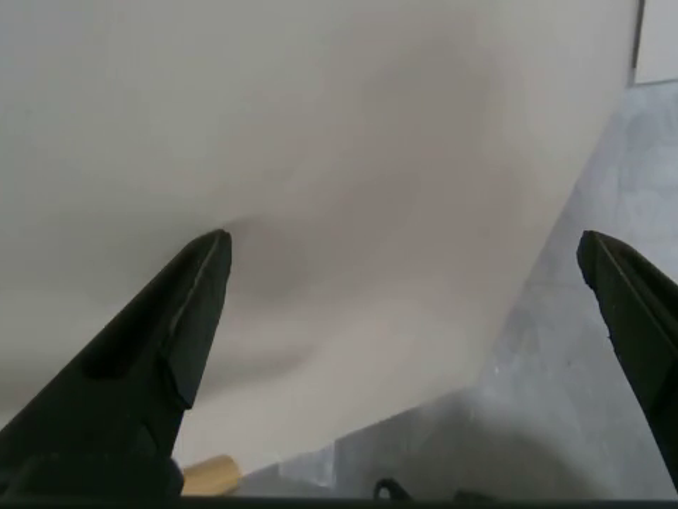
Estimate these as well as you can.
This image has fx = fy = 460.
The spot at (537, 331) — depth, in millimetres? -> 622 mm
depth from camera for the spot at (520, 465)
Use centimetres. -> 60.5 cm
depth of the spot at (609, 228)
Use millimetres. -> 606 mm
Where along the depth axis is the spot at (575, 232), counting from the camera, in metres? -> 0.628 m
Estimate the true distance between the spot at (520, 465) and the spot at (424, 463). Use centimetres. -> 13.8 cm
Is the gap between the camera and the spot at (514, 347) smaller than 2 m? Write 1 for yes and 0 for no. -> 1
